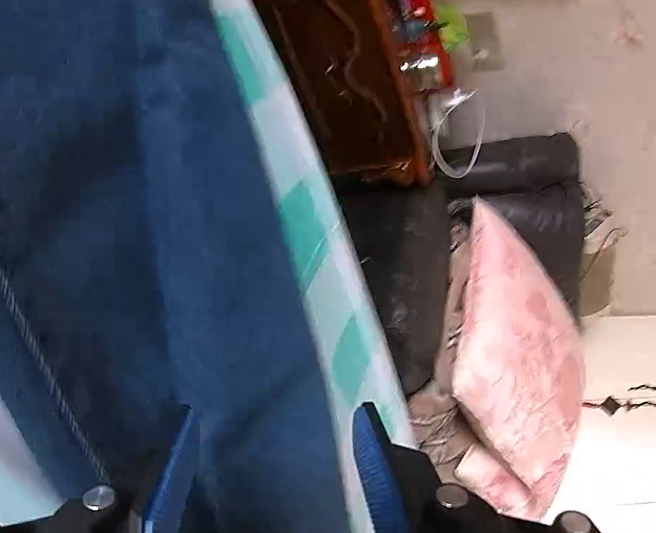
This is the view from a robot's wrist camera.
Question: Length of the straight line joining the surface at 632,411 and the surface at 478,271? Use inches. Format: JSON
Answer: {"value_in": 40.4}

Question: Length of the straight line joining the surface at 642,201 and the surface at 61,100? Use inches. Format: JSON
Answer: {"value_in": 63.8}

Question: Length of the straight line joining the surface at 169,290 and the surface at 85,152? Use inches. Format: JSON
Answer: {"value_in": 2.4}

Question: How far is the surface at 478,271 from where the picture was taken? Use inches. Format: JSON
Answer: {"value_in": 33.5}

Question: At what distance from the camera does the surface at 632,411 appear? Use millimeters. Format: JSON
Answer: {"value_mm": 1223}

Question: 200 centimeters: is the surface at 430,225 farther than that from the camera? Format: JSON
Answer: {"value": false}

